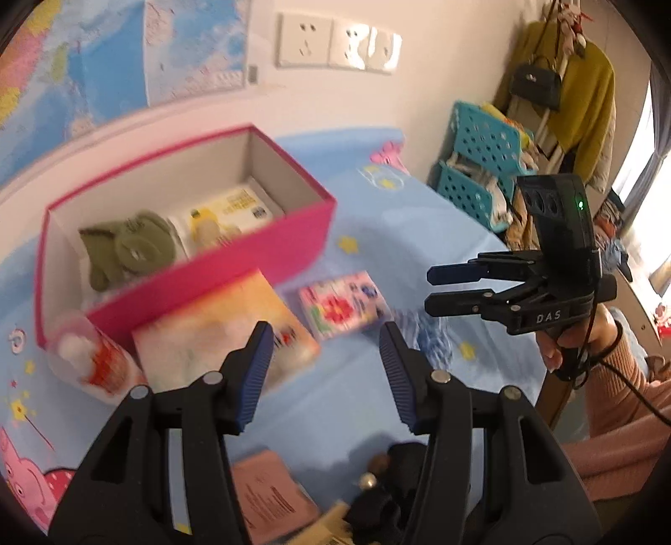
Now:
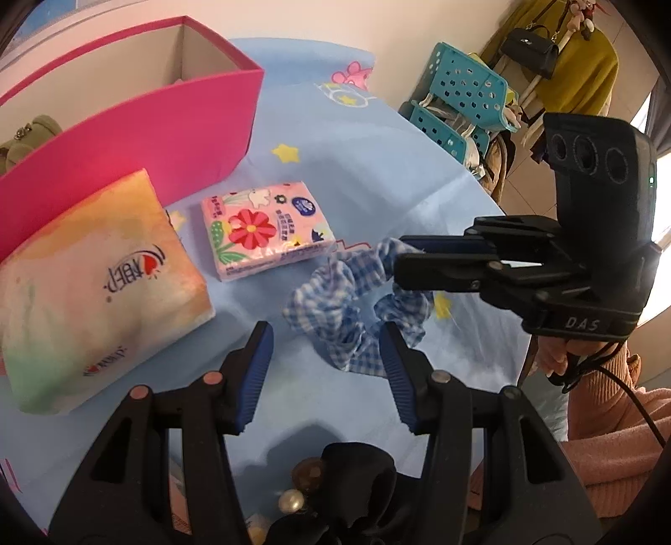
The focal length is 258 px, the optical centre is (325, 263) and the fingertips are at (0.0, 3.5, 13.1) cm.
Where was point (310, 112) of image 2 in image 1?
[360, 202]
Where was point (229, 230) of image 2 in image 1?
[323, 311]
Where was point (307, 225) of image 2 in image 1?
[373, 305]
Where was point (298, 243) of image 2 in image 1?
[369, 318]
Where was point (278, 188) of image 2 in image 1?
[350, 278]
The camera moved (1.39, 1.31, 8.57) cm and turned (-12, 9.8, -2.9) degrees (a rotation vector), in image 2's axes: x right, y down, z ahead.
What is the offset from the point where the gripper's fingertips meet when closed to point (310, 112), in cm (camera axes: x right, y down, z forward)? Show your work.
Same point in image 1: (360, 202)
Lens distortion: too large to triangulate
Estimated depth ≈ 27.5 cm
Right of the camera ≈ -1.7 cm
Down from the camera ≈ -18.4 cm
Offset = (right, down, depth) - fingertips = (-1.7, -18.4, 27.5) - (0.0, 3.5, 13.1) = (-1.7, -21.9, 14.4) cm
Is that point where the fingertips would close? no
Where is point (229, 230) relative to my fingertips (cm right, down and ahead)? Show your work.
Same point in image 1: (323, 311)
Lens distortion: too large to triangulate
Estimated depth ≈ 14.0 cm
Right of the camera ≈ -5.5 cm
Down from the camera ≈ -1.9 cm
Offset = (right, down, depth) - fingertips = (-5.5, -1.9, 14.0) - (0.0, 3.5, 13.1) = (-5.5, -5.4, 0.9) cm
Is that point where the fingertips would close? no
